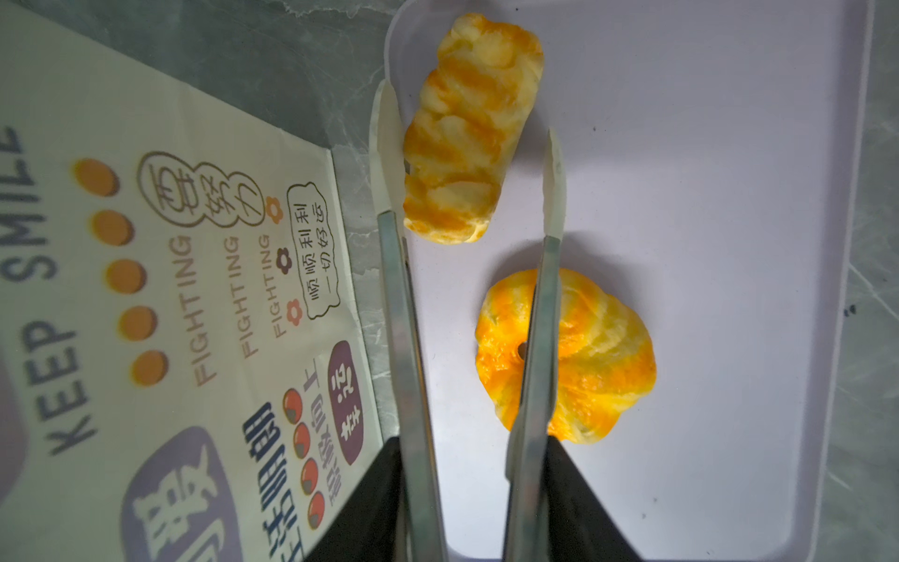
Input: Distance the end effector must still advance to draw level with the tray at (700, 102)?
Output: 15.1 centimetres
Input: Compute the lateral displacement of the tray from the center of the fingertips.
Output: 14.2 centimetres right
